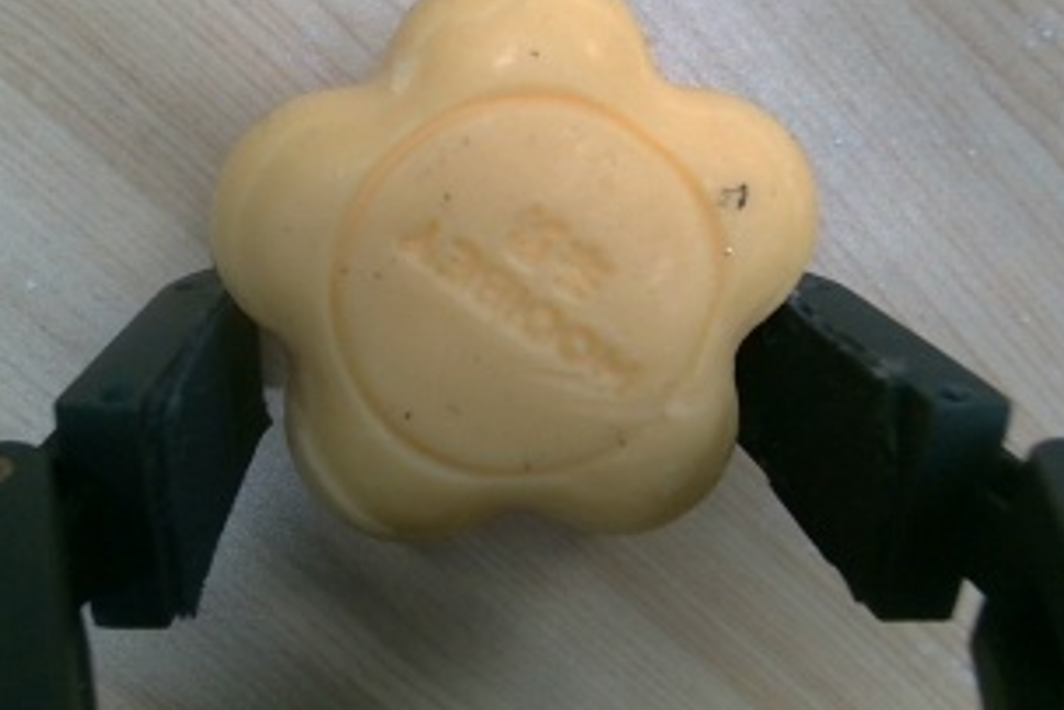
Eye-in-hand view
The yellow flower-shaped soap at pixel [512, 222] is roughly 5.5 cm across.
The yellow flower-shaped soap at pixel [512, 222] sits 6.5 cm from the camera.
